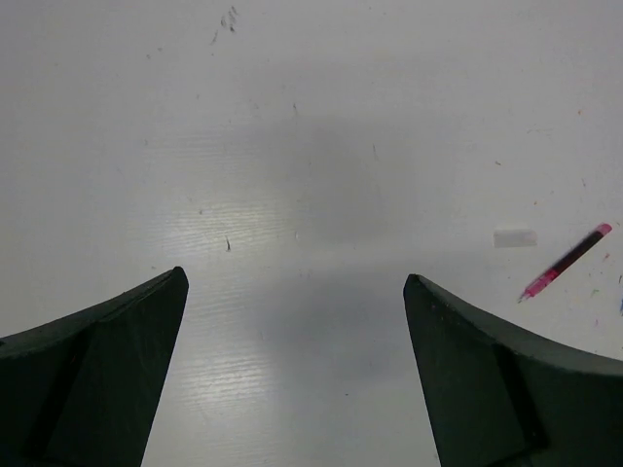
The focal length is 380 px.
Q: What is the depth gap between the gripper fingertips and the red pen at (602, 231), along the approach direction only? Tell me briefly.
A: 17.2 centimeters more.
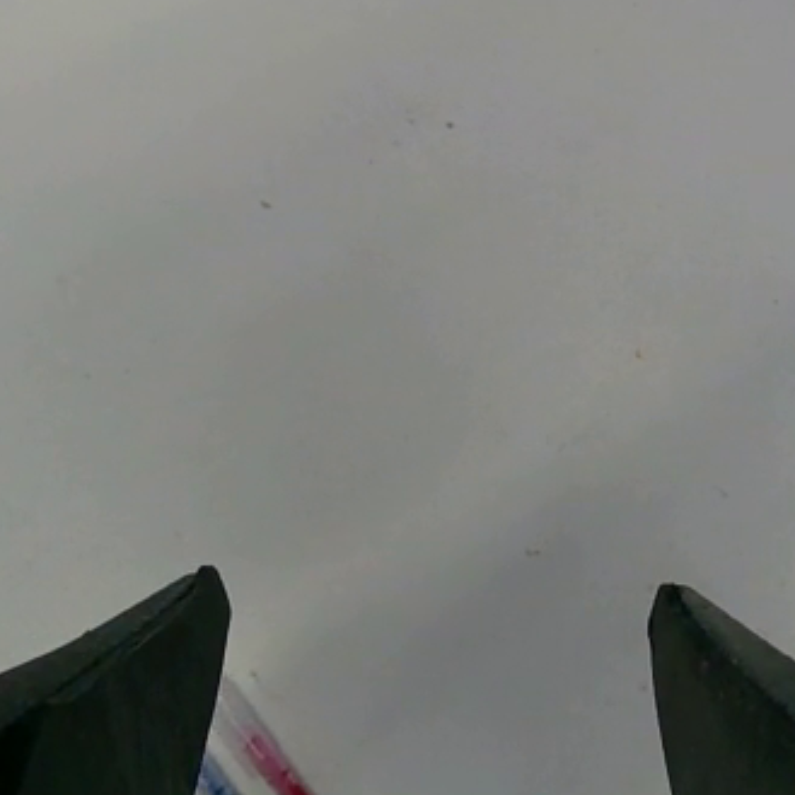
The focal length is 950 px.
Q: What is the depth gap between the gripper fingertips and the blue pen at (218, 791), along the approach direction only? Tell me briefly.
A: 6.2 centimeters more.
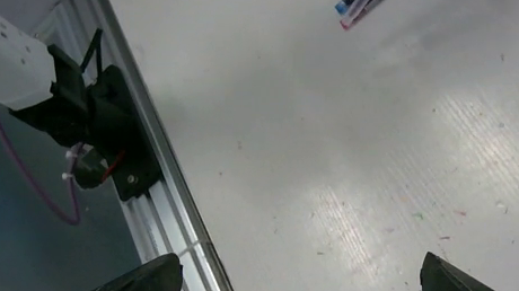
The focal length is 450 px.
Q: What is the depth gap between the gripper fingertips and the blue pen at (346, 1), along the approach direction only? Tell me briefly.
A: 40.3 centimeters more.
